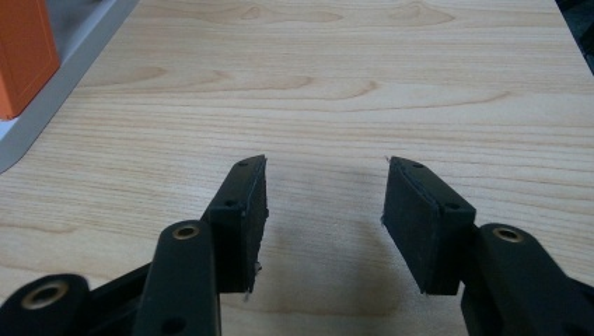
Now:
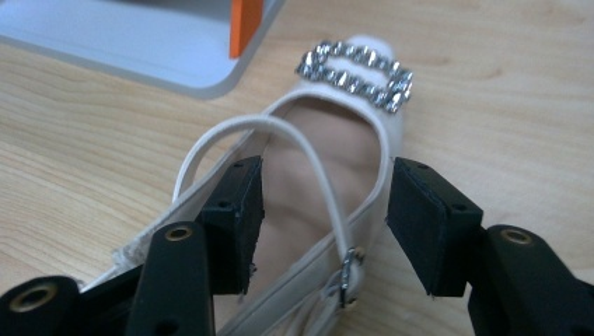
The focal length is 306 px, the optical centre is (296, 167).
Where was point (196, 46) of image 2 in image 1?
out of view
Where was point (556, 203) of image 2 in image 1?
hidden
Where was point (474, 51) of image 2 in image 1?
[341, 64]
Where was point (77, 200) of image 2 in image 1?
out of view
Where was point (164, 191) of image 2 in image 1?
out of view
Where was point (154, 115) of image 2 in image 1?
out of view
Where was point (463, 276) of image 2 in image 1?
on the gripper
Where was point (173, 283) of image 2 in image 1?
on the gripper
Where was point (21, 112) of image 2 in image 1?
out of view
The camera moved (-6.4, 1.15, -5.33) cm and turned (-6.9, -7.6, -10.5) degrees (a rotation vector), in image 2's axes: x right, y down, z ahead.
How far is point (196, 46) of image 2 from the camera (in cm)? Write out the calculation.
Same point in image 1: out of view, so can't triangulate
Depth by eye ~ 21.7 cm
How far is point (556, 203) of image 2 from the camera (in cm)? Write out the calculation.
Same point in image 1: hidden, so can't triangulate
Depth by eye ~ 15.9 cm
